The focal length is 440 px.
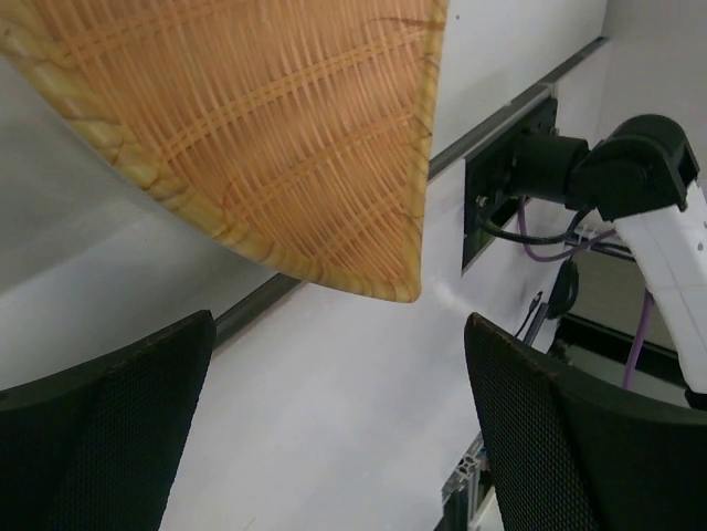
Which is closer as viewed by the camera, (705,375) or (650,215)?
(650,215)

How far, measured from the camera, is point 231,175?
18.3 cm

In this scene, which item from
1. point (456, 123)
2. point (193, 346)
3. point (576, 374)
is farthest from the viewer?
point (456, 123)

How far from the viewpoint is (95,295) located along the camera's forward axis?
173mm

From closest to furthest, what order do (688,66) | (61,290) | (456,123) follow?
(61,290), (456,123), (688,66)

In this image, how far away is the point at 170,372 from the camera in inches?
4.44

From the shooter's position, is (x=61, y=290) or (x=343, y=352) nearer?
(x=61, y=290)

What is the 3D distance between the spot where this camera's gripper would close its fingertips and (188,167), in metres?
0.080

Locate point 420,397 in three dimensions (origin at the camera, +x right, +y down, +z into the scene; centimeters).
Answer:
(7.1, 13.6, 46.0)

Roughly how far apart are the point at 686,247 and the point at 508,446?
351mm

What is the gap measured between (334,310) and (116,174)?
0.532ft

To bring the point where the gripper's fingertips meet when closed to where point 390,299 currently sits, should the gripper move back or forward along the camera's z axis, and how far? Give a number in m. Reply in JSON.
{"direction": "forward", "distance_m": 0.073}

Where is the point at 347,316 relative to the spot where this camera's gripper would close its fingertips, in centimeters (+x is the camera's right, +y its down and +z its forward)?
(0.2, 1.7, 15.8)

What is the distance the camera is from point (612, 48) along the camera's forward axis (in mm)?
579

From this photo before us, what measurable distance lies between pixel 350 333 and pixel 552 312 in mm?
548

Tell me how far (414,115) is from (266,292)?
129 mm

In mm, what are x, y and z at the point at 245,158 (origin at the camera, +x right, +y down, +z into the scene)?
(-47, -48, 190)

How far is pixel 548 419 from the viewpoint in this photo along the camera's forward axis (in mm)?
82

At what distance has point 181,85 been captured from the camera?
0.528 feet

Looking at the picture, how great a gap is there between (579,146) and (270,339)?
1.063 feet

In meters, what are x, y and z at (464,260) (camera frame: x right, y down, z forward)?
(0.110, -0.009, 0.430)

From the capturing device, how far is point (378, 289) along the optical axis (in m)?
0.219

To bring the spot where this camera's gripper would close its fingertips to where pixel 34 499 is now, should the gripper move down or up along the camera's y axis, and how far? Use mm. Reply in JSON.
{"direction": "down", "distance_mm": 20}

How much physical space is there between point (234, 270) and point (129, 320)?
55 millimetres

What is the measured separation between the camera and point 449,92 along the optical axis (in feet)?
1.069

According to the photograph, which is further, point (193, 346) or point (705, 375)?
point (705, 375)

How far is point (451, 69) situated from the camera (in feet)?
1.045
